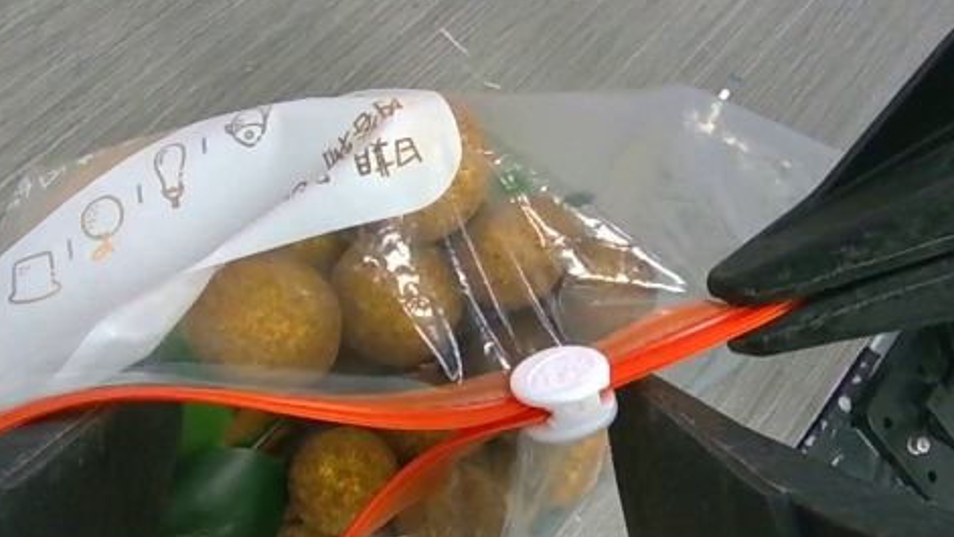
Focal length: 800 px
If the box drawn around the white slider is expanded until it covers the yellow fruit at (266, 319) too, which vertical edge of the box stays where it was, the left or right one? -> Right.
If a crop box centered on the green leaf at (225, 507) were slid until it was centered on the white slider, would it slide left or right? -> Right.
